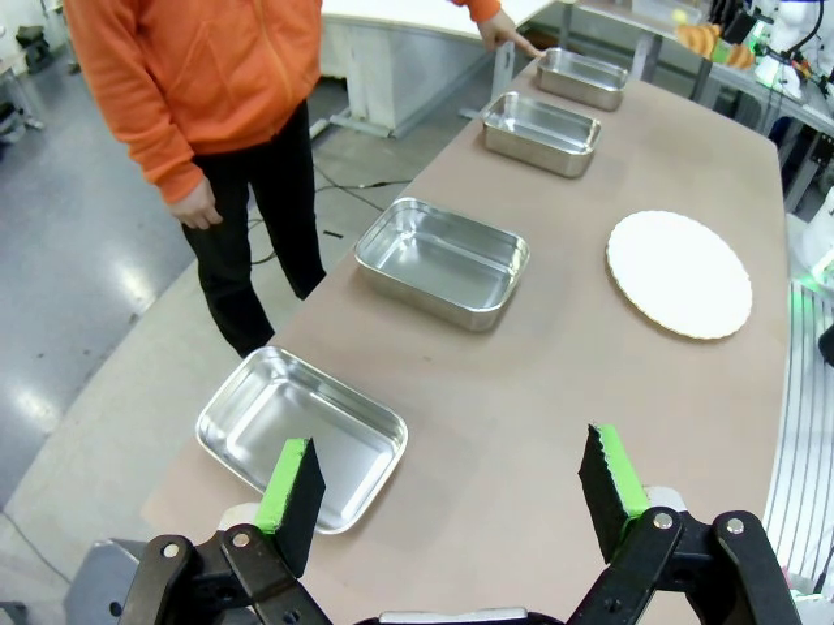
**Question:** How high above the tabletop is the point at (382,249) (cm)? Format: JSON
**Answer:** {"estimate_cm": 2.8}

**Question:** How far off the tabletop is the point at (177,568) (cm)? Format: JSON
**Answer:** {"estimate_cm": 35.5}

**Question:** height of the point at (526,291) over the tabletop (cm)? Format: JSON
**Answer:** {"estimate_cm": 0.0}

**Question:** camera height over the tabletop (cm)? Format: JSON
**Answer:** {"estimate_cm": 45.0}

